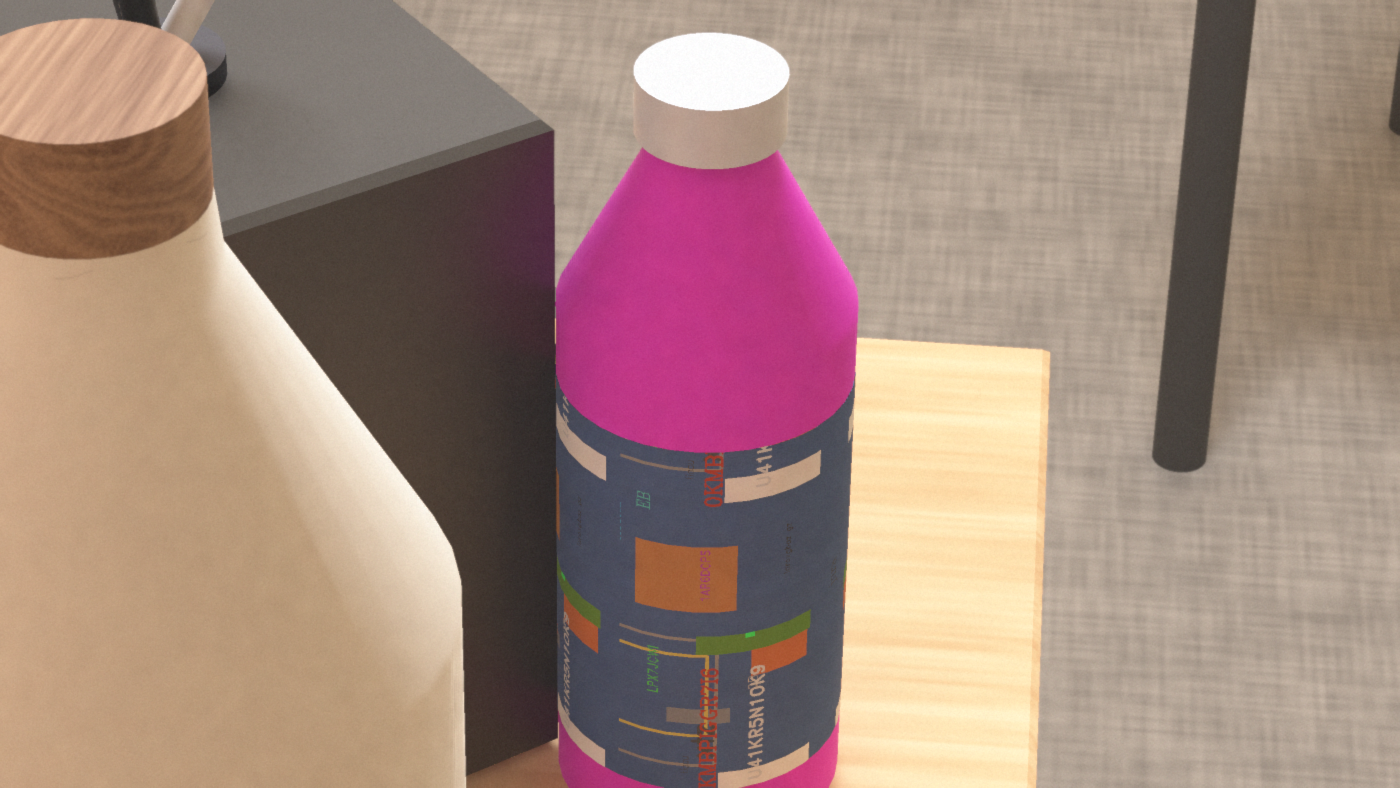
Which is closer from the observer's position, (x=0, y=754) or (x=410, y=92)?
(x=0, y=754)

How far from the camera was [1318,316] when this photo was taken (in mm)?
2127

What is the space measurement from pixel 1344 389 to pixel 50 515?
5.426 feet

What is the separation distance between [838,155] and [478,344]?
1491 mm

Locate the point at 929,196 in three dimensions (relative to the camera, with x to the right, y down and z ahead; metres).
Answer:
(0.131, -0.112, 2.224)

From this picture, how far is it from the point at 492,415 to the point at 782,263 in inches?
2.85

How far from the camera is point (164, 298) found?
46.9 centimetres

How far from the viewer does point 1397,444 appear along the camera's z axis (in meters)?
2.028

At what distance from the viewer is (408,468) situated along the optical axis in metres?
0.784

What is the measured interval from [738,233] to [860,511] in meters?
0.182

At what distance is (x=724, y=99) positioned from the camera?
744 mm

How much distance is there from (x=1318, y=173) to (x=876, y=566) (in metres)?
1.392

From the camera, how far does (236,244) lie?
2.398 ft

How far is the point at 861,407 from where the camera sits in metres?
0.959

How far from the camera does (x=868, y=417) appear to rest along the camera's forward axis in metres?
0.956

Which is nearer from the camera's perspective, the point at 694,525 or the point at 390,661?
the point at 390,661

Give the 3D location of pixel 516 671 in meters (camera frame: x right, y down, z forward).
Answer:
(-0.039, 0.059, 0.832)

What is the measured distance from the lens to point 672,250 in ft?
2.477

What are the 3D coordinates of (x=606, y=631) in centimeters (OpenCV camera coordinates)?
(-1.9, 4.9, 80.1)

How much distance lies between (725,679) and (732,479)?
5.0 cm
